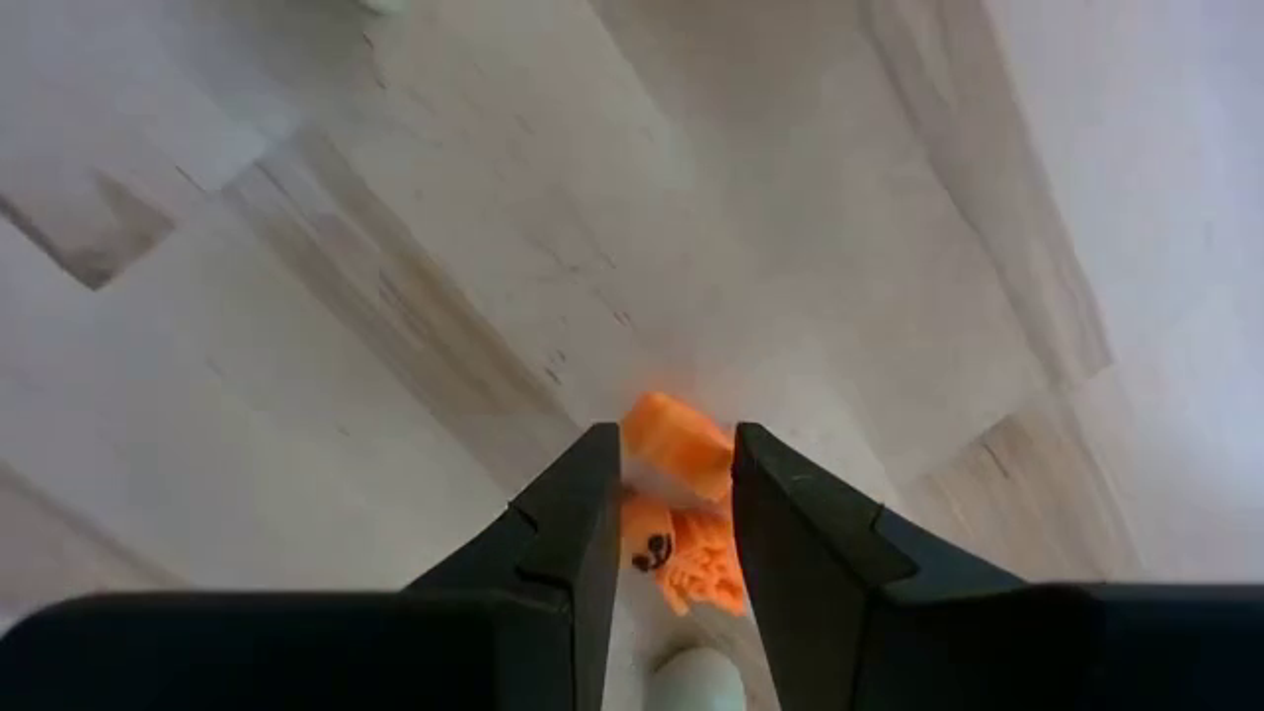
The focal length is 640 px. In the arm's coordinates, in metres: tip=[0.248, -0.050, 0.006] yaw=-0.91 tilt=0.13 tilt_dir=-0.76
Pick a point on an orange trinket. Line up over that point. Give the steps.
Orange trinket: pixel (672, 465)
Where the gripper would land: (682, 441)
Gap right in the image ≈ -0.001 m
Gap up in the image ≈ -0.005 m
Image right, in the arm's axes = (cos(yaw), sin(yaw)) = (cos(-0.91), sin(-0.91)) = (0.614, -0.790)
Image up, in the arm's axes = (-sin(yaw), cos(yaw)) = (0.790, 0.614)
Move = gap right * image right + gap up * image up = -0.001 * (0.614, -0.790) + (-0.005) * (0.790, 0.614) = (-0.005, -0.002) m
New position = tip + move = (0.248, -0.050) + (-0.005, -0.002) = (0.243, -0.052) m
Length of the move = sqrt((-0.005)^2 + (-0.002)^2) = 0.005 m
Lined up already (within 0.02 m)? 0.005 < 0.02, so yes
